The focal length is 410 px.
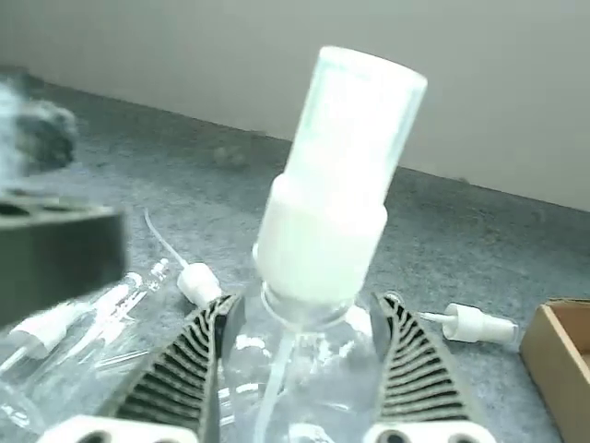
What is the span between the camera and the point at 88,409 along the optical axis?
8.51 inches

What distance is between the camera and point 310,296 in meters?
0.090

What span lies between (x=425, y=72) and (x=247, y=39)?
0.659ft

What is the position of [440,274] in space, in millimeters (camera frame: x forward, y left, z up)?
(324, -105, -41)

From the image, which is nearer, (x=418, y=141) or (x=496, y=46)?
(x=496, y=46)

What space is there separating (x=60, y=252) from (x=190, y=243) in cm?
22.9

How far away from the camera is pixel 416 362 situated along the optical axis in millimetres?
92

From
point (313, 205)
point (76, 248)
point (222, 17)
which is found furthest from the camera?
point (222, 17)

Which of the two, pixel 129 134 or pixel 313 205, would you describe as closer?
pixel 313 205

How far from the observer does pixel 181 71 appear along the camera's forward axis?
0.524 m

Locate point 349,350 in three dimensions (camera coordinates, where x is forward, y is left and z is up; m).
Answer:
(0.097, -0.010, -0.030)

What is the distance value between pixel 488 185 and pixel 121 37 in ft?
1.578

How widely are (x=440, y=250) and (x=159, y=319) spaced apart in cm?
22.5

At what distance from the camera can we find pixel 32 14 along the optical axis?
22.46 inches

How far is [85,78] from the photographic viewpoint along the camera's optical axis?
58.9 centimetres

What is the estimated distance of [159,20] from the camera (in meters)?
0.501

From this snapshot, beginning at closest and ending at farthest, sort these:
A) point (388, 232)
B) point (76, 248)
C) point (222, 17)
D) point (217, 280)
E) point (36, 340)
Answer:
1. point (76, 248)
2. point (36, 340)
3. point (217, 280)
4. point (388, 232)
5. point (222, 17)

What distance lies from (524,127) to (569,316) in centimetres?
21.9

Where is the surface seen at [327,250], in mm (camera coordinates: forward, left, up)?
(84, -4, -6)

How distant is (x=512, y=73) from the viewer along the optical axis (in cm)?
38.5

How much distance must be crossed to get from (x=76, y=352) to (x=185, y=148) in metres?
0.277

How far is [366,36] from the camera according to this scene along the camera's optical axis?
1.379 ft

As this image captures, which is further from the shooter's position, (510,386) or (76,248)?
(510,386)
